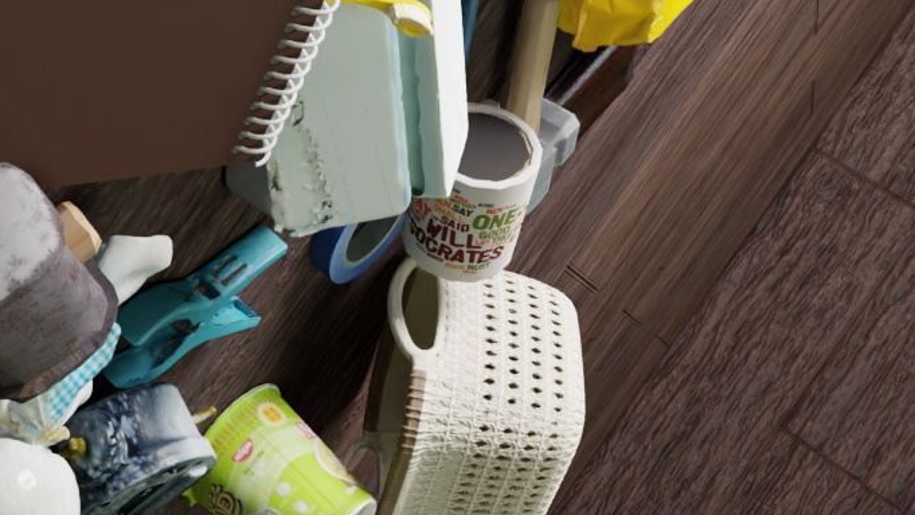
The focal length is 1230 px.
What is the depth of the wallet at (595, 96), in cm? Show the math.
Endpoints: (641, 48), (576, 118)
Actual span ≈ 8.0 cm
Apparent span = √((641 − 576)² + (118 − 48)²) = 96 px
Distance from the camera = focal length × actual span ÷ apparent span = 1230 × 8.0 ÷ 96 = 102.5 cm
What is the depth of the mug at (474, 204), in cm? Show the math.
Endpoints: (518, 116), (437, 277)
Actual span ≈ 11.6 cm
Apparent span = √((518 − 437)² + (277 − 116)²) = 180 px
Distance from the camera = focal length × actual span ÷ apparent span = 1230 × 11.6 ÷ 180 = 79.3 cm
